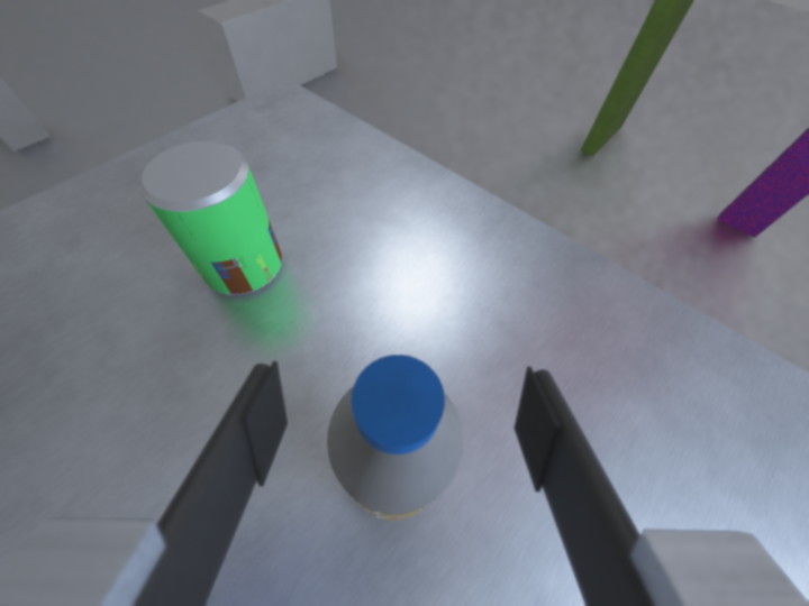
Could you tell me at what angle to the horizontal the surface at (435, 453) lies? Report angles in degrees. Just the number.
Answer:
64
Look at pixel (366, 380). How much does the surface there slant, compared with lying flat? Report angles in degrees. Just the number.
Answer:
0
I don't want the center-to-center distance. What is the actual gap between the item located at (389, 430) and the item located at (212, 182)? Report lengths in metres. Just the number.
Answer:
0.168
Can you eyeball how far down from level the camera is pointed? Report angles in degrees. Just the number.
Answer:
58
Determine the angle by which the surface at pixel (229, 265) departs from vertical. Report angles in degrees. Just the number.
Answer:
0
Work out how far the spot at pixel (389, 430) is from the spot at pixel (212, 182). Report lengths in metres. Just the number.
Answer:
0.228
